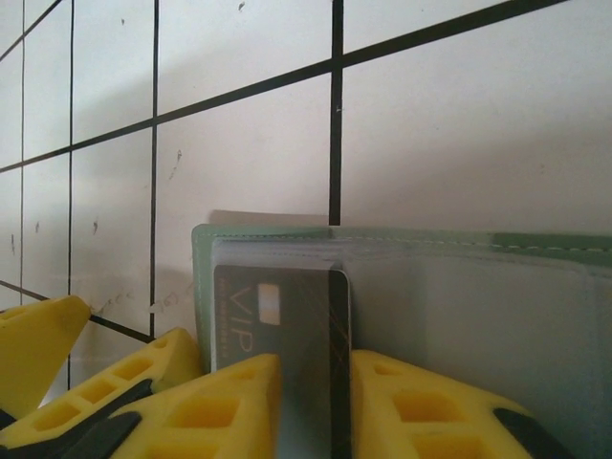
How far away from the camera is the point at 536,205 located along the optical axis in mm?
77

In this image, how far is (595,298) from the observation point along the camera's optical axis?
0.226ft

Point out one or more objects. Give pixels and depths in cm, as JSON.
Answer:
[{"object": "card holder", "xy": [459, 306], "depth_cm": 8.5}, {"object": "black VIP card", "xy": [285, 311], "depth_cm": 11.5}]

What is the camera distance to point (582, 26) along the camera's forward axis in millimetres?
72

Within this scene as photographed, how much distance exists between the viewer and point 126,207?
18.7cm

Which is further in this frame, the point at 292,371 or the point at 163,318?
the point at 163,318

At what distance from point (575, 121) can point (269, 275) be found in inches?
3.38

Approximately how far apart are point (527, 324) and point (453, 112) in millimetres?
49

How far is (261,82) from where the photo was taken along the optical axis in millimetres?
127

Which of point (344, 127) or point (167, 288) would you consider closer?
point (344, 127)

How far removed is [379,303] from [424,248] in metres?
0.019

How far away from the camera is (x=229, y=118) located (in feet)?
0.452

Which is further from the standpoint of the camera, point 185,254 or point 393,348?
point 185,254

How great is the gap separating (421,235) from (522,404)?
0.041 metres

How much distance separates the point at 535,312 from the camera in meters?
0.075

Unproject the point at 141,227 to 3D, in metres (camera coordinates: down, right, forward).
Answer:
(-0.003, -0.078, 0.178)

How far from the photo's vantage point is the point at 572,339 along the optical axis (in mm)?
71

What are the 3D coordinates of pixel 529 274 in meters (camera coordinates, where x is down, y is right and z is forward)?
(0.008, 0.045, 0.076)
